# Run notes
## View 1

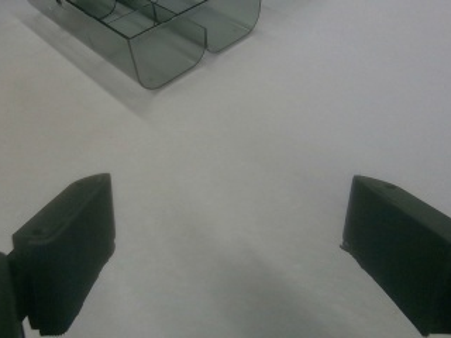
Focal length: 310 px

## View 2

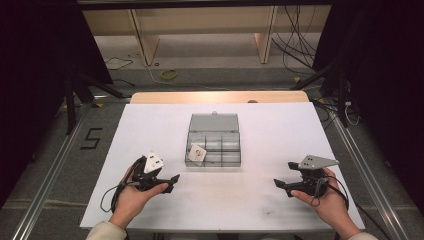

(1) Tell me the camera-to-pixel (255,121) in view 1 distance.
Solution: 203 mm.
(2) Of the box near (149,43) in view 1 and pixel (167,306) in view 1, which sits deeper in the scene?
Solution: The box near (149,43) in view 1.
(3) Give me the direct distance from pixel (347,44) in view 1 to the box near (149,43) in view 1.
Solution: 160 mm.
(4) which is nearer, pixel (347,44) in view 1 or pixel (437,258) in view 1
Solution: Pixel (437,258) in view 1.
